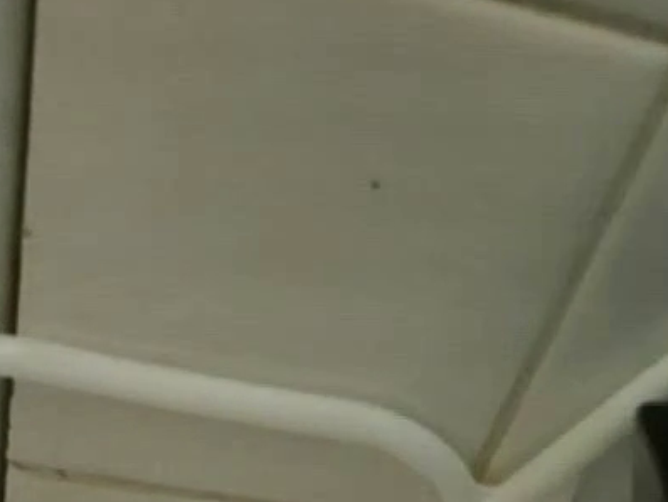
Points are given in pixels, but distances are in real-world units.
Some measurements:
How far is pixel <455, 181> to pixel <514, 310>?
1.1 in

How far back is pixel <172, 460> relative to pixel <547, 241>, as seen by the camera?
1.7 in

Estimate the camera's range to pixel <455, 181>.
6.9 in

